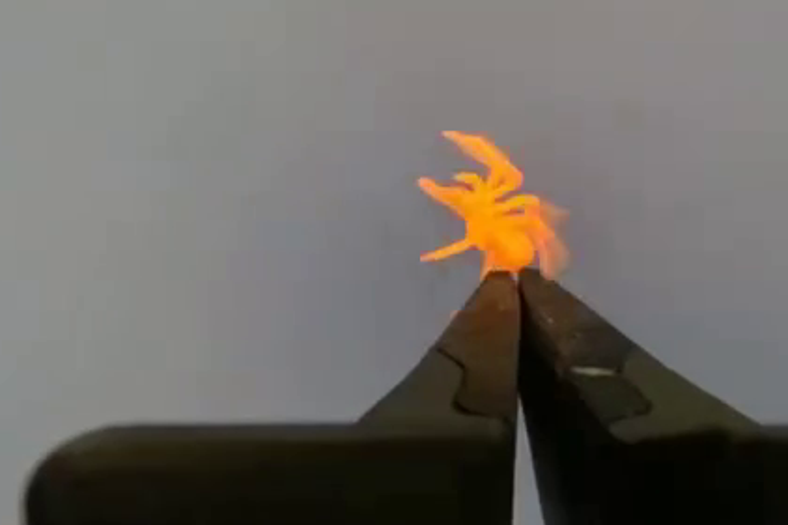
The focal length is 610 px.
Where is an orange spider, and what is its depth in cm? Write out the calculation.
Position in the image: (493, 208)
Endpoints: (435, 200), (556, 207)
Size in the image = √((556 - 435)² + (207 - 200)²) = 121 px
Real size ≈ 2.5 cm
Distance = focal length × real size / size in the image = 610 × 2.5 / 121 = 12.6 cm
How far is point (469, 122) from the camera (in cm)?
12.6
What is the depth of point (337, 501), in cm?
3.5
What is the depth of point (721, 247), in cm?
12.5
